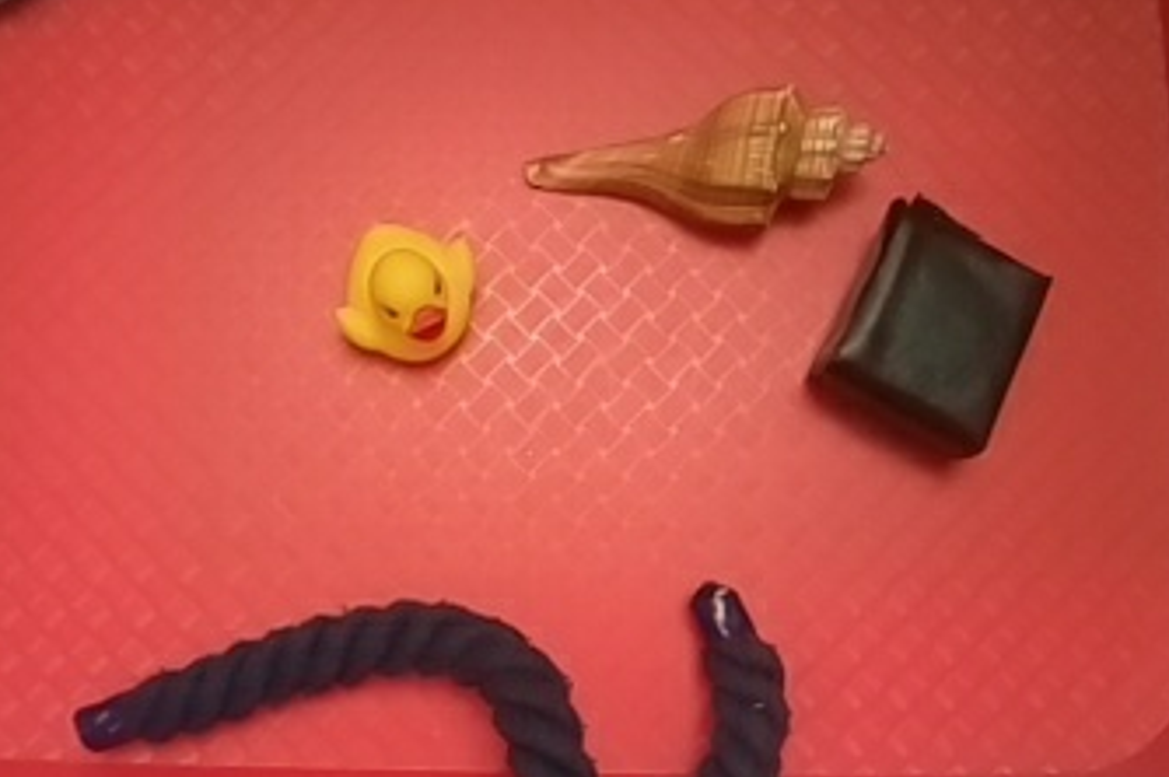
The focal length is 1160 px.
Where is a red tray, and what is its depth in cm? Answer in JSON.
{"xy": [26, 348], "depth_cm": 29.7}
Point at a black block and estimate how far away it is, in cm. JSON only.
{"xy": [936, 327], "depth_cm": 27.0}
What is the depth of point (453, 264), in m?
0.282
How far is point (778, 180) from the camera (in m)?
0.274
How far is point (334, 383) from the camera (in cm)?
29.3
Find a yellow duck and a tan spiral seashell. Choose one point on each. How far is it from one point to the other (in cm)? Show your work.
Yellow duck: pixel (404, 288), depth ≈ 27.4 cm
Tan spiral seashell: pixel (726, 159), depth ≈ 27.4 cm
Gap in the image plane ≈ 8.3 cm
Depth gap = 27.4 − 27.4 = 0.0 cm
Distance = √(gap in the image plane² + depth gap²) = √(8.3² + 0.0²) = 8.3 cm
